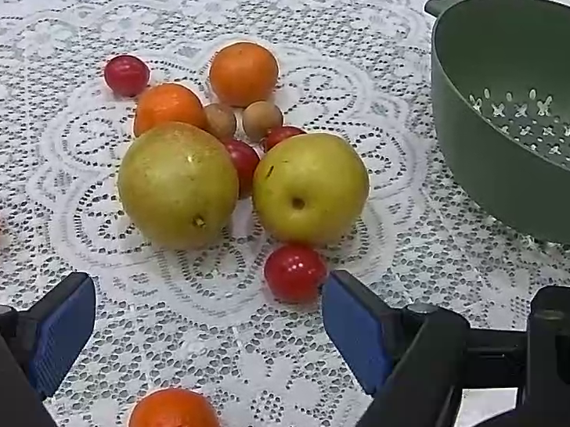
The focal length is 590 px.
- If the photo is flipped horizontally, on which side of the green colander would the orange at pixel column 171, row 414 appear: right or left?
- Right.
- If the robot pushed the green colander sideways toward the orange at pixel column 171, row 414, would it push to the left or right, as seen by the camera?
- Left.
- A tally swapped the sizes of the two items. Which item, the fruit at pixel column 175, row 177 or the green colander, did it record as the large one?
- The fruit.
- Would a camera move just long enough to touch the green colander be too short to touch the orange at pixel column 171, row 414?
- No.
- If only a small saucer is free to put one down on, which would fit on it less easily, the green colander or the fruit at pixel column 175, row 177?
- The green colander.
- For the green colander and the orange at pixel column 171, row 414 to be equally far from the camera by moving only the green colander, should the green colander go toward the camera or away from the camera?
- Toward the camera.
